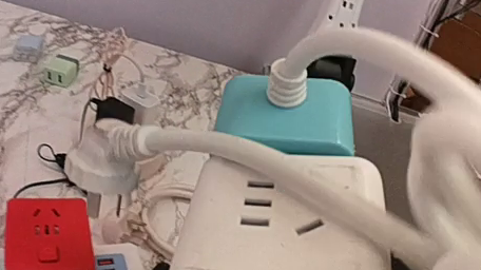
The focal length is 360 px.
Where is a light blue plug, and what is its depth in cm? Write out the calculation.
Pixel: (315, 128)
Edges: (219, 111), (351, 119)
Size in the image = √((351 − 219)² + (119 − 111)²) = 132 px
Physical size ≈ 4.4 cm
Depth = focal length × physical size ÷ size in the image = 360 × 4.4 ÷ 132 = 12.0 cm
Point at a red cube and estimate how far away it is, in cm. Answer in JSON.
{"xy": [49, 238], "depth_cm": 18.0}
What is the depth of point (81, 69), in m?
0.50
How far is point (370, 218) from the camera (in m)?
0.08
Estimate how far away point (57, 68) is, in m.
0.44
